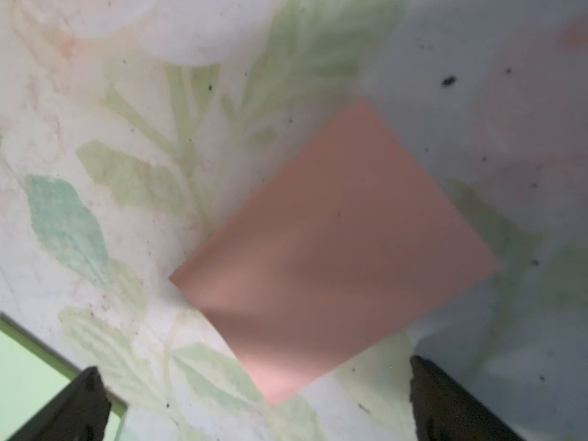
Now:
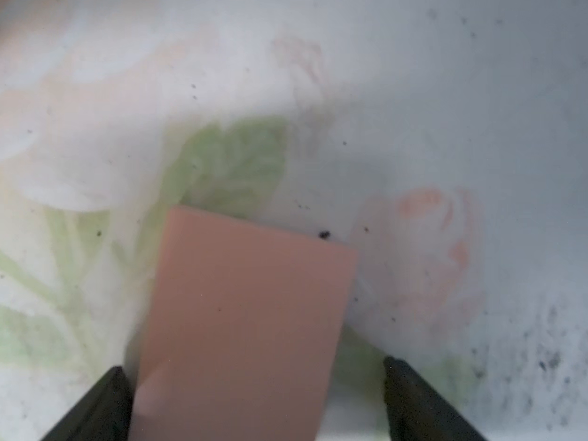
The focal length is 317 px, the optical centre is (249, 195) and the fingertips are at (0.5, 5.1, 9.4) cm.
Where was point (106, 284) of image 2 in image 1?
[215, 138]
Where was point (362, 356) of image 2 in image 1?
[485, 229]
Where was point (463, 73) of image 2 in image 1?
out of view
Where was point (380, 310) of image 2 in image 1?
[516, 172]
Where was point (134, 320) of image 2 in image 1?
[239, 174]
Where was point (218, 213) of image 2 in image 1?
[325, 61]
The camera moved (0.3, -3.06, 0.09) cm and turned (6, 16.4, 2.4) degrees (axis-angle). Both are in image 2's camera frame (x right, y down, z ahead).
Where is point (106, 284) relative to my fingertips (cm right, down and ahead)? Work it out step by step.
Same point in image 1: (215, 138)
Lens distortion: small, but non-square pixels can throw off triangulation
Estimated depth ≈ 9.5 cm
Right of the camera ≈ -4.3 cm
Down from the camera ≈ 2.5 cm
From the fingertips = (right, down, depth) - fingertips = (-4.3, 2.5, 9.5) - (0.5, 5.1, 9.4) = (-4.8, -2.6, 0.1) cm
Between the fingers? no
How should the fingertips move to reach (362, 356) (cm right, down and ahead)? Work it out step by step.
Same point in image 1: (485, 229)
Lens distortion: small, but non-square pixels can throw off triangulation
Estimated depth ≈ 9.6 cm
Right of the camera ≈ 3.4 cm
Down from the camera ≈ 4.6 cm
From the fingertips = (right, down, depth) - fingertips = (3.4, 4.6, 9.6) - (0.5, 5.1, 9.4) = (2.9, -0.5, 0.2) cm
Between the fingers? maybe
